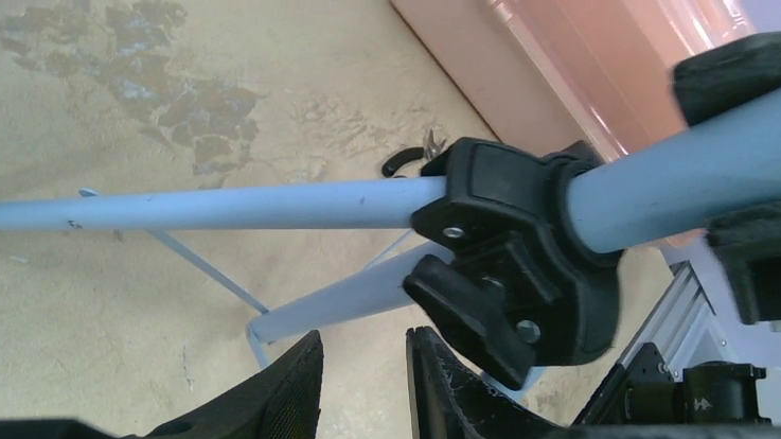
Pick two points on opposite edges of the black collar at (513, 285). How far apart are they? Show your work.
True size ≈ 5.7 cm
Edges: (498, 379), (534, 157)
Size in the image = sqrt((534 - 498)^2 + (379 - 157)^2) = 225 px
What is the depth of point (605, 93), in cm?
42.3
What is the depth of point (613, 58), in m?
0.40
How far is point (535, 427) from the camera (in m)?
0.07
